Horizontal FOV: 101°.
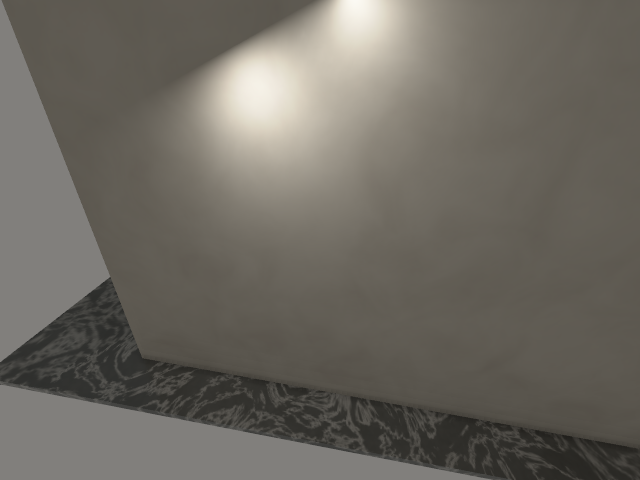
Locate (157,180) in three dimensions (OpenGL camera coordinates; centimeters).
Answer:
(-75.2, 27.5, -122.4)

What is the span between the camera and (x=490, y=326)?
1.420 m

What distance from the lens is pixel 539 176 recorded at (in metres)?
1.015

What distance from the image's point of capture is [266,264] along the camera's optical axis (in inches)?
54.90

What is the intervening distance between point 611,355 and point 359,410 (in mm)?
1466

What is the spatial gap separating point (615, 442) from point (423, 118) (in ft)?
8.482

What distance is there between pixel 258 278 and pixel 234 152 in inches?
26.41

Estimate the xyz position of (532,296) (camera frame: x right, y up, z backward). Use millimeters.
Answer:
(1038, -276, -1292)

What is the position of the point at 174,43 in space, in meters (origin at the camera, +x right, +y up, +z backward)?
(-0.518, 0.700, -0.941)

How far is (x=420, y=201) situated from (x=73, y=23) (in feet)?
4.781

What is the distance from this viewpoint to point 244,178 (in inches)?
45.92

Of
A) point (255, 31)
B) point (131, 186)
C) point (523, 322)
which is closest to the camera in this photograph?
point (255, 31)

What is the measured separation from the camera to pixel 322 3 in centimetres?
83.7

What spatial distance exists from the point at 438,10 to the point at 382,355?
164.9 centimetres

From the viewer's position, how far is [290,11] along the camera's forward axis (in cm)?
85.7

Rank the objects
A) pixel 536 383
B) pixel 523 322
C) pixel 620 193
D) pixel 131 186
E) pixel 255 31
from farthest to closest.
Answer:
pixel 536 383 > pixel 523 322 > pixel 131 186 > pixel 620 193 > pixel 255 31

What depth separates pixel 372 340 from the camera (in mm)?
1587

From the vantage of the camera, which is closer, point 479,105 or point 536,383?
point 479,105

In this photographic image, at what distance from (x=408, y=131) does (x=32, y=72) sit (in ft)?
4.915

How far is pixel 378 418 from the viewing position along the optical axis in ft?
5.900

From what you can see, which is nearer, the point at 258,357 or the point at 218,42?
the point at 218,42

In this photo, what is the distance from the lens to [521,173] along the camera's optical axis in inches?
40.04

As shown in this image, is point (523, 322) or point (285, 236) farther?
point (523, 322)
